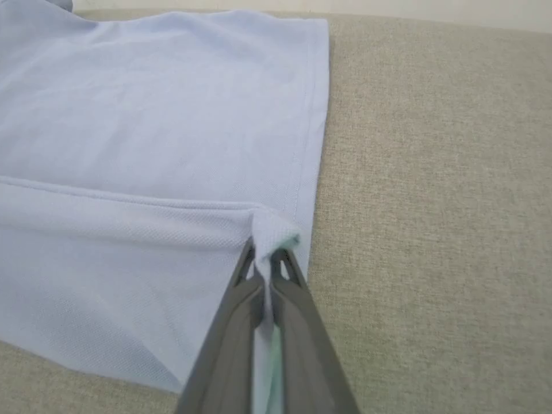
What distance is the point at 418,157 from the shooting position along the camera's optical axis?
190mm

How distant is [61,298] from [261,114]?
16.9 centimetres

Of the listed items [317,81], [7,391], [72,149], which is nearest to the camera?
[7,391]

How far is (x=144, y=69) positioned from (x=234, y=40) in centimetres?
8.6

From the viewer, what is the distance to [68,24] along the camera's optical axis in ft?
0.85

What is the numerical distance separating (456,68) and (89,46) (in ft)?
1.07

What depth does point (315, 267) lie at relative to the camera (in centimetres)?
15.5

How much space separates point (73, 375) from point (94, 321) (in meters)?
0.03

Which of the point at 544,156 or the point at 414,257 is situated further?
the point at 544,156

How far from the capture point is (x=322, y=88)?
0.22 metres

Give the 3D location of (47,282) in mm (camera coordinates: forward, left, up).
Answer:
(148, 125, -41)

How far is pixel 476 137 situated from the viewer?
0.657 feet

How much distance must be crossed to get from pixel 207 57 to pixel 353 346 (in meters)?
0.25

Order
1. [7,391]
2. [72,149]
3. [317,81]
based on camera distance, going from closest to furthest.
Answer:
[7,391] < [72,149] < [317,81]

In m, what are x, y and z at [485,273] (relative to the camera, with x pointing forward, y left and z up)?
(0.153, -0.113, -0.036)

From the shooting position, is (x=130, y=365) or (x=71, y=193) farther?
(x=71, y=193)

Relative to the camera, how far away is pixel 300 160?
0.19m

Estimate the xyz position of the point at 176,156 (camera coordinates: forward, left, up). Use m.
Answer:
(0.187, 0.067, 0.034)

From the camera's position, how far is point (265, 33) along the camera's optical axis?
0.26 meters

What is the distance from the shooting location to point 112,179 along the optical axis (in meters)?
0.18

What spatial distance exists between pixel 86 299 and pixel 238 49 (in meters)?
0.23

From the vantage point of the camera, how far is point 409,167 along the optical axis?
7.33 inches
